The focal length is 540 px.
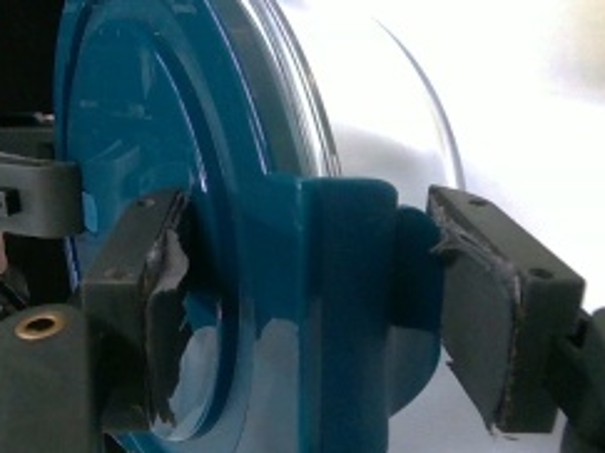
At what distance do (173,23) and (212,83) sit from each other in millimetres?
20

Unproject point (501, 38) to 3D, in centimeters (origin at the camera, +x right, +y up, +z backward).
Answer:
(6.8, 6.4, -18.7)

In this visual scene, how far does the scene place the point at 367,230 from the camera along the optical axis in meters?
0.083

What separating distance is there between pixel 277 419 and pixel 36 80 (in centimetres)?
128.4

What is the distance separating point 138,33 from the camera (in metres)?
0.120

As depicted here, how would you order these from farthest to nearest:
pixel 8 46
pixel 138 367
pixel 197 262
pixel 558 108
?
pixel 8 46
pixel 558 108
pixel 197 262
pixel 138 367

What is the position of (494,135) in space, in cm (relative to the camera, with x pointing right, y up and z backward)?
(6.2, 3.0, -17.9)

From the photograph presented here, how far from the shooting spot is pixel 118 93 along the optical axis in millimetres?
147

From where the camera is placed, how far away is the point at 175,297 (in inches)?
3.18

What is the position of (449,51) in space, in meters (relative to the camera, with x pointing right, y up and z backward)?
(0.054, 0.065, -0.201)

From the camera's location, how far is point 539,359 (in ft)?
0.242

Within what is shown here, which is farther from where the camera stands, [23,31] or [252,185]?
[23,31]

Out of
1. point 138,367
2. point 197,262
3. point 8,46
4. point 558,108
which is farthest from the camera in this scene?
point 8,46

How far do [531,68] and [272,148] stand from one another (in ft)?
0.418

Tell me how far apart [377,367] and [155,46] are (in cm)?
7.5

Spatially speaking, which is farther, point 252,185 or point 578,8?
point 578,8

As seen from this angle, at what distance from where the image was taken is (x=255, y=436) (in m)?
0.095

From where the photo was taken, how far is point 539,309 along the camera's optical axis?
72 mm

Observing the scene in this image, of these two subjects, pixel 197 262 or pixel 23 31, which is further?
pixel 23 31

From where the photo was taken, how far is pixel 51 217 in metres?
0.172

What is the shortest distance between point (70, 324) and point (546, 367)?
0.061 meters

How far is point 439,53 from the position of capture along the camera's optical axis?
0.204m

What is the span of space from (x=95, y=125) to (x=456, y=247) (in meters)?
0.124
